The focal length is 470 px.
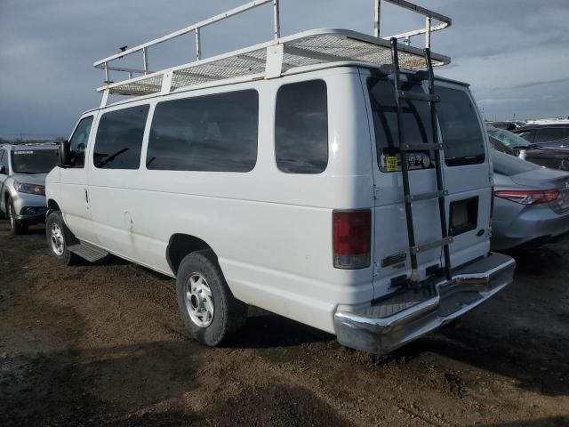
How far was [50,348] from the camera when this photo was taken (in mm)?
4172

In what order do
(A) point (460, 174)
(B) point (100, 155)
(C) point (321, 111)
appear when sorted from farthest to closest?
(B) point (100, 155), (A) point (460, 174), (C) point (321, 111)

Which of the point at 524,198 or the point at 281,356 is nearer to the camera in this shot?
the point at 281,356

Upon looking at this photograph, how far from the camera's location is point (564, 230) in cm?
555

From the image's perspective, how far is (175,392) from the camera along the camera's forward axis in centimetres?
341

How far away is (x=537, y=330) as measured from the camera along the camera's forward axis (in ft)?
14.1

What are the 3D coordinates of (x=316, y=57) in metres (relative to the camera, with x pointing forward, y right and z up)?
(3.65, 0.25, 1.22)

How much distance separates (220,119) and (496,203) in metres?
3.52

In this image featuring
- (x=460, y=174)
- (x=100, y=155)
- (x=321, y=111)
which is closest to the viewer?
(x=321, y=111)

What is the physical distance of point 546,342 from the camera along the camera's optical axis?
13.3 feet

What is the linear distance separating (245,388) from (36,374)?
67.4 inches

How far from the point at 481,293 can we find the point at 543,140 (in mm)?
9832

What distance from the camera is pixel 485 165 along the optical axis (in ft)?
13.1

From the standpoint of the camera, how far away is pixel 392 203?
3035mm

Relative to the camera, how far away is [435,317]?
3164 mm

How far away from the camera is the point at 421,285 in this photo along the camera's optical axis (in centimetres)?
331

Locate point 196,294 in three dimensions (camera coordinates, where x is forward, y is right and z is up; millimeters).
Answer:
(4145, -787, -716)

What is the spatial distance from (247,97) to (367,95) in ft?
3.22

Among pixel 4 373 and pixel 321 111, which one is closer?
pixel 321 111

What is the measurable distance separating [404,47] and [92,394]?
3.45 meters

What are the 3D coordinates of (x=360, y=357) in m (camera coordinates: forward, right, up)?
(3.83, 0.63, -1.18)

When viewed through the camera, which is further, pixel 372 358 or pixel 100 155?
pixel 100 155

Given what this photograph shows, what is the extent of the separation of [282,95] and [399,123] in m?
0.82
